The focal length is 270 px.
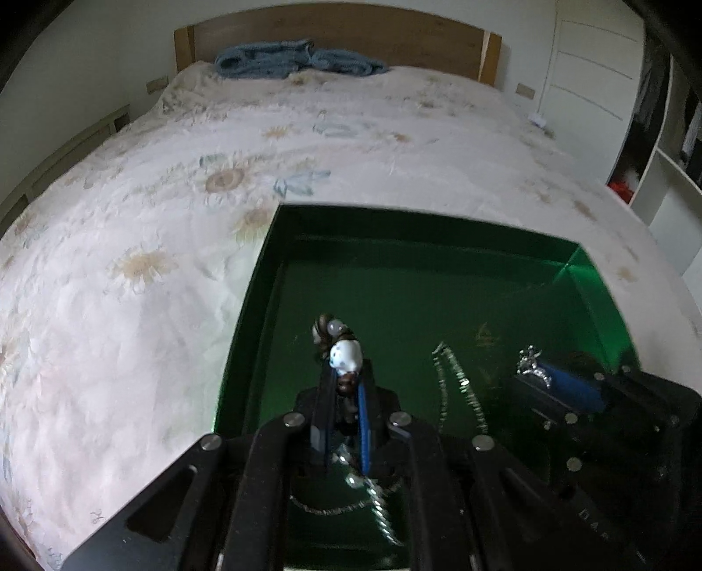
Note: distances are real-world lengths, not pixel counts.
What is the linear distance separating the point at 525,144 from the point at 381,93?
1.702ft

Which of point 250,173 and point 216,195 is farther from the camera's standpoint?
point 250,173

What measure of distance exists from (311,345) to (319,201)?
0.505ft

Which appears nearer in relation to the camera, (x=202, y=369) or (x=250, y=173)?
(x=202, y=369)

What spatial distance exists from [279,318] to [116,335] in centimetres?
13.3

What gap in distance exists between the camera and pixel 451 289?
19.1 centimetres

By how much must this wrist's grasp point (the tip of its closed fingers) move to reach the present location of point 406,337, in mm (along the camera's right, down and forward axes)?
(37, -9, 34)

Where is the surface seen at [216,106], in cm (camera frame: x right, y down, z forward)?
(-44.2, -63.4, 66.6)

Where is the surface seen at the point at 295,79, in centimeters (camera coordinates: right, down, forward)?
(-21.2, -87.9, 82.5)

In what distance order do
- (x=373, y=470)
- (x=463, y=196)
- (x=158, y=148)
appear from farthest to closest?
(x=158, y=148) > (x=463, y=196) > (x=373, y=470)

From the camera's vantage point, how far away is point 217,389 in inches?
5.25

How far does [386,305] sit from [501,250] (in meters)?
0.130

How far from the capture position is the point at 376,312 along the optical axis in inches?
6.88

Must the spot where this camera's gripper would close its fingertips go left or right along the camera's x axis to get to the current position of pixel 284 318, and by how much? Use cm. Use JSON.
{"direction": "left", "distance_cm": 3.9}

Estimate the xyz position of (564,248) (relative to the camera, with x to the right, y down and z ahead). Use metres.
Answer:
(0.221, -0.047, 0.207)

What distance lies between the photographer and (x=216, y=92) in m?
0.758

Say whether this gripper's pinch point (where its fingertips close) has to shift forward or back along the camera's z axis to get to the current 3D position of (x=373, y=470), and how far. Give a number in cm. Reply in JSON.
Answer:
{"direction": "back", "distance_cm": 6.5}

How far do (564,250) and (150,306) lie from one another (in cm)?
37.7

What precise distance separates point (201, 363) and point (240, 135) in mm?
438

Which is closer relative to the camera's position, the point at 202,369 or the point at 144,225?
the point at 202,369

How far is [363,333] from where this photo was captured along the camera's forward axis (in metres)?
0.164

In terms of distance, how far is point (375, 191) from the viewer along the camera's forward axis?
0.885 feet

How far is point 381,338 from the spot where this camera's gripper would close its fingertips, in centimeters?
3.9

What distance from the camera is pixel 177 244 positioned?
0.207 metres

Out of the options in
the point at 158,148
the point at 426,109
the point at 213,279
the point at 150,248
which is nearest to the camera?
the point at 213,279

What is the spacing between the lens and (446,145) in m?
0.400

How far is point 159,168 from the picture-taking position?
0.329 metres
